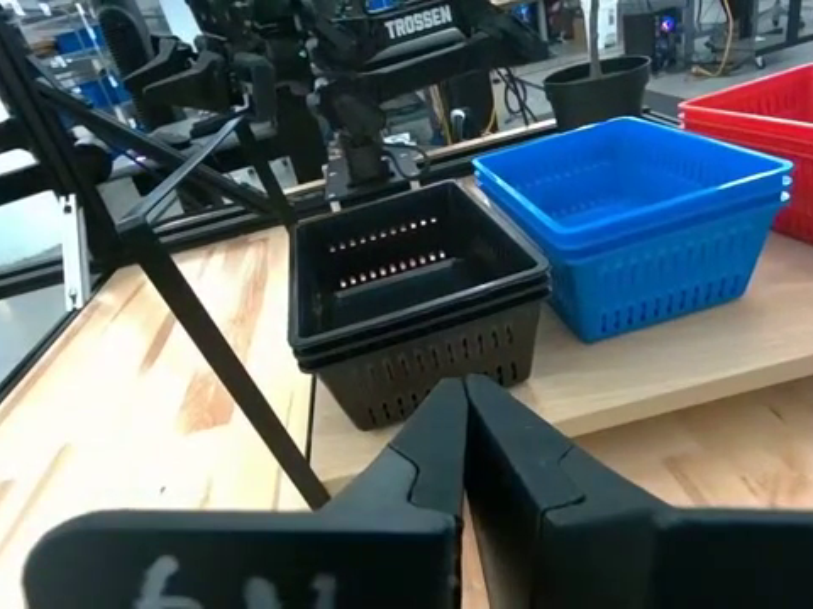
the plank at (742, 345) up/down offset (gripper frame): down: 5.5 cm
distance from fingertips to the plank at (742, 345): 21.8 cm
